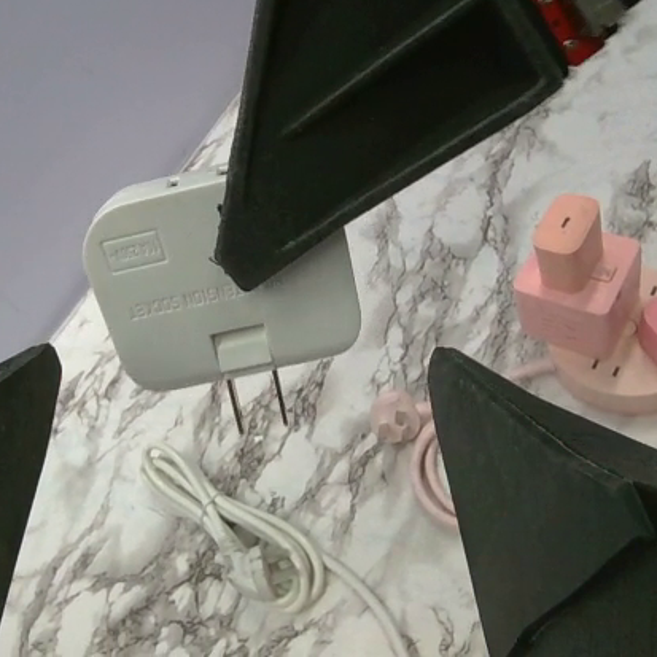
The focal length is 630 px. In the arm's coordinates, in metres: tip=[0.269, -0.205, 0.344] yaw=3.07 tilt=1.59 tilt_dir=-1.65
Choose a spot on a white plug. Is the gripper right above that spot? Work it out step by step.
White plug: pixel (186, 330)
Spot straight below the gripper: (487, 634)
Gap right in the image: about -0.015 m
Gap up in the image: about 0.012 m
Image right, in the arm's axes = (cos(yaw), sin(yaw)) = (cos(3.07), sin(3.07)) = (-0.997, 0.072)
Image up, in the arm's axes = (-sin(yaw), cos(yaw)) = (-0.072, -0.997)
Move = gap right * image right + gap up * image up = -0.015 * (-0.997, 0.072) + 0.012 * (-0.072, -0.997) = (0.014, -0.013) m
Target = tip + move = (0.269, -0.205) + (0.014, -0.013) = (0.283, -0.218) m
Distance to move = sqrt(0.014^2 + (-0.013)^2) = 0.019 m
Lined up (within 0.02 m)? 0.019 < 0.02, so yes
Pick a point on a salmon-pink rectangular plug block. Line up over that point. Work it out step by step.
Salmon-pink rectangular plug block: pixel (578, 283)
Spot straight below the gripper: (487, 634)
Gap right in the image: about 0.108 m
Gap up in the image: about 0.159 m
Image right, in the arm's axes = (cos(yaw), sin(yaw)) = (cos(3.07), sin(3.07)) = (-0.997, 0.072)
Image up, in the arm's axes = (-sin(yaw), cos(yaw)) = (-0.072, -0.997)
Move = gap right * image right + gap up * image up = 0.108 * (-0.997, 0.072) + 0.159 * (-0.072, -0.997) = (-0.119, -0.151) m
Target = tip + move = (0.269, -0.205) + (-0.119, -0.151) = (0.150, -0.356) m
Distance to move = sqrt((-0.119)^2 + (-0.151)^2) = 0.192 m
Lined up before moving (within 0.02 m)? 0.192 >= 0.02, so no
